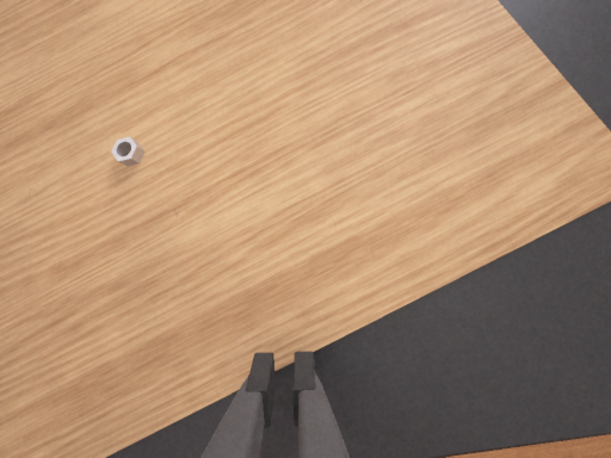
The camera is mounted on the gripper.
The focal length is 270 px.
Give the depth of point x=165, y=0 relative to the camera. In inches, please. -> 6.6 inches.
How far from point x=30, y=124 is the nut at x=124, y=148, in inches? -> 2.8 inches.
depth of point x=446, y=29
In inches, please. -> 5.6 inches.
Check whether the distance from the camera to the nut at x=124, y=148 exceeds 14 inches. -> Nope.
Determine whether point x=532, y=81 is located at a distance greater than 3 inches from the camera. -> Yep.
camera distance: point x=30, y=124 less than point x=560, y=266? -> Nope.
